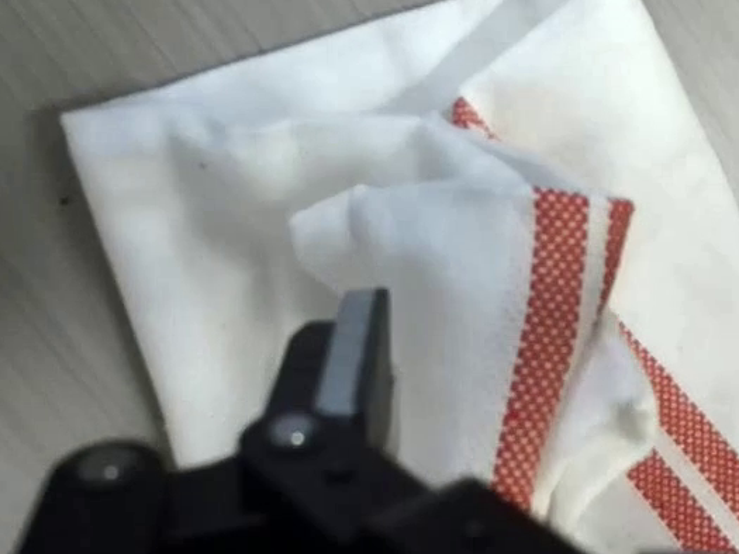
Operator: Report the depth value at the surface at (627, 509). In cm, please.
Robot: 23.8
Operator: Tell me how far into the scene the surface at (525, 78) sits, measured from the camera. In cm, please.
Robot: 23.6
Operator: How far do you reckon the surface at (591, 287) is from the surface at (627, 509) (cm)?
Robot: 8.4
Operator: At what distance from the camera does the surface at (591, 287) appear (cm)?
Robot: 17.5
Operator: Could you estimate how far the surface at (510, 283) is from the camera (cm)?
Robot: 17.5
